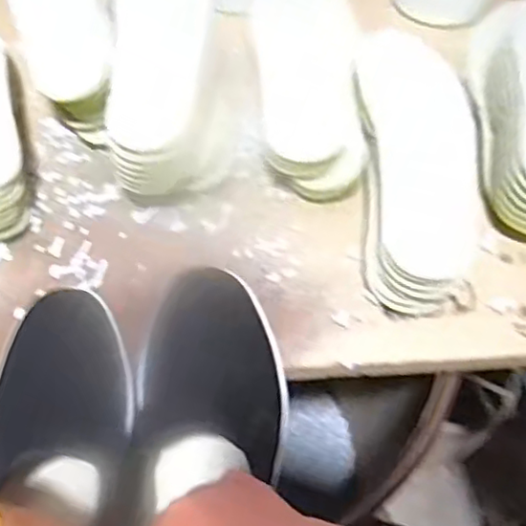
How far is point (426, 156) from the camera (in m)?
0.521
